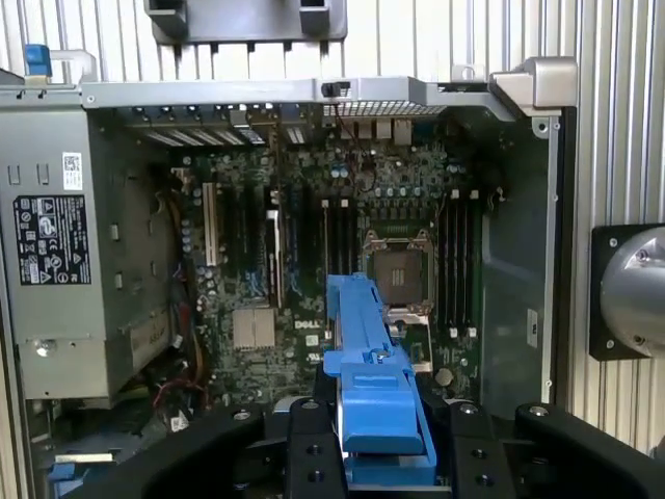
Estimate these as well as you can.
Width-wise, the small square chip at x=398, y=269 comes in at five centimetres.
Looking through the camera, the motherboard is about thirty-seven centimetres away.
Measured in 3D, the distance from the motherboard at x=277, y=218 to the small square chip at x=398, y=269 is fifteen centimetres.
